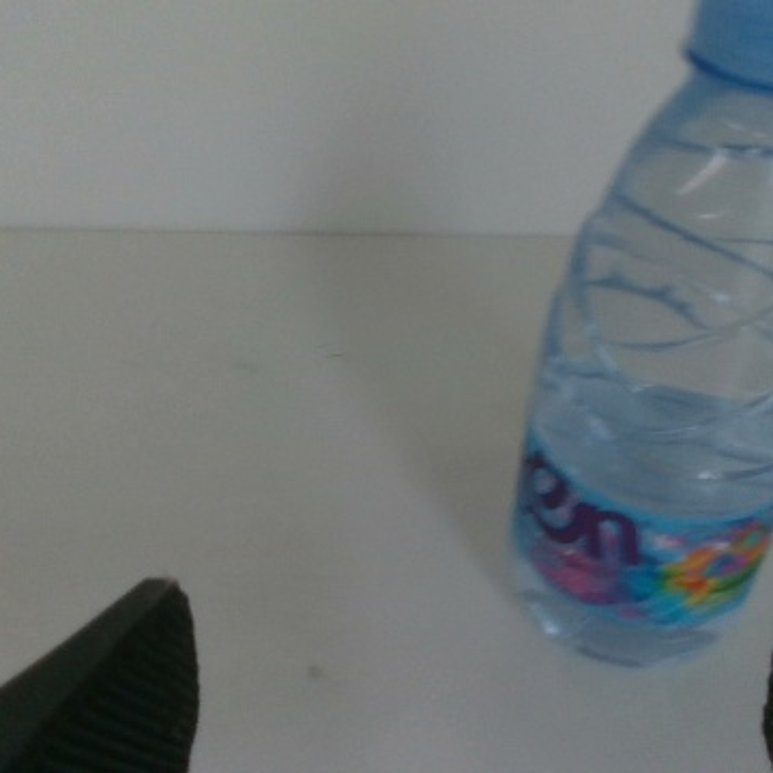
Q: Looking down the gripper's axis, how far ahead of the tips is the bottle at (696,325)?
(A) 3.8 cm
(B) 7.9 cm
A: B
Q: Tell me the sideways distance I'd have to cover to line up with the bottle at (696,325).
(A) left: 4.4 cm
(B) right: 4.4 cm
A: B
